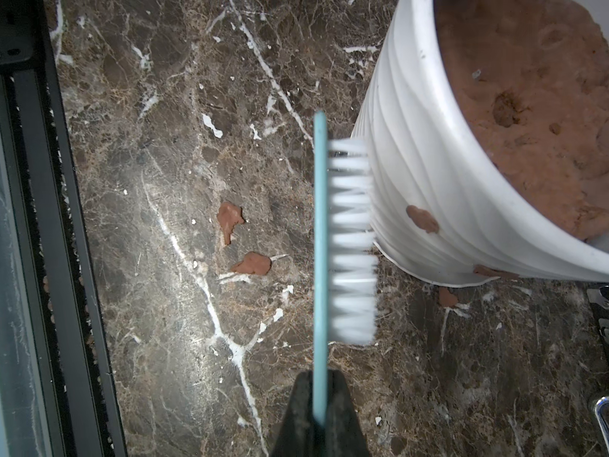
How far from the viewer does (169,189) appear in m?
0.270

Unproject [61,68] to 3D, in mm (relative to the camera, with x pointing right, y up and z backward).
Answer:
(-254, 156, -285)

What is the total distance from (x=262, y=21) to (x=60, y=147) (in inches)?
9.75

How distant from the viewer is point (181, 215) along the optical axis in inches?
10.49

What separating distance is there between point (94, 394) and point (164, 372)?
0.062m

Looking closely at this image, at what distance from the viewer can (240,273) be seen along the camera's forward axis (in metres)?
0.259

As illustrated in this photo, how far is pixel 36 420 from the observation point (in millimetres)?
235

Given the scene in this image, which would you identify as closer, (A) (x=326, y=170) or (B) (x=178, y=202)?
(A) (x=326, y=170)

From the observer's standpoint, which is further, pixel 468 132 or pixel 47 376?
pixel 47 376

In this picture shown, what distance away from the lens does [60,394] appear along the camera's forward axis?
0.786 feet

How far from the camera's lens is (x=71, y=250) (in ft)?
0.857

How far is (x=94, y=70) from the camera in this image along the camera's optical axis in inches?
11.26

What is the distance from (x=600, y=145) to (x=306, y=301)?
231mm

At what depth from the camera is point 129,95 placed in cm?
28.3

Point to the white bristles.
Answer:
[351, 237]

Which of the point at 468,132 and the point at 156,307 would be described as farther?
the point at 156,307

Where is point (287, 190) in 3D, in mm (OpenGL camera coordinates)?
(-17, 36, -273)

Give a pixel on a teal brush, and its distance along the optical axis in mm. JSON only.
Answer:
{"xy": [321, 237], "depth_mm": 80}

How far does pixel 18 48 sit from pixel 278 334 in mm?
374
